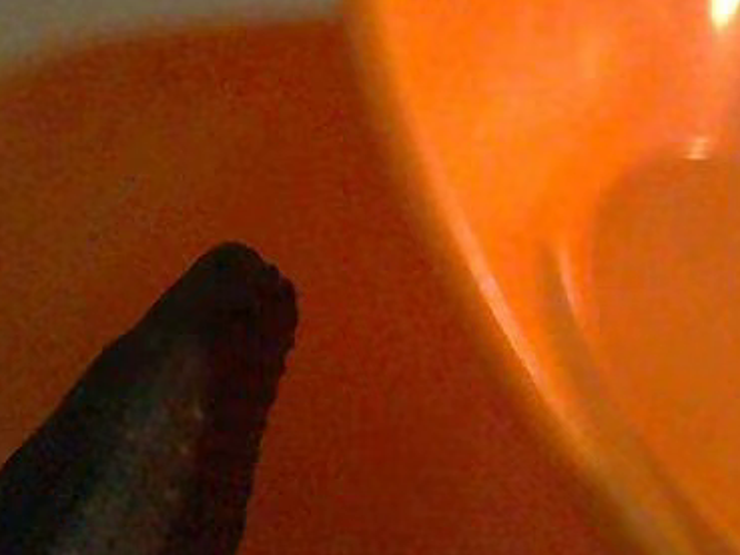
Does the camera see the spot at (247, 291) from a shorter distance than the spot at (23, 477)?

no

Along the viewing direction, how far away is the spot at (624, 193)? Measure in centimetres.

15.4

is the spot at (107, 367) closer than 4 cm to the camera

no

distance from camera to the spot at (113, 465)? Measure in centimetres.

6.6

Report the depth value at the spot at (718, 175). Measure in centimetres.

16.3

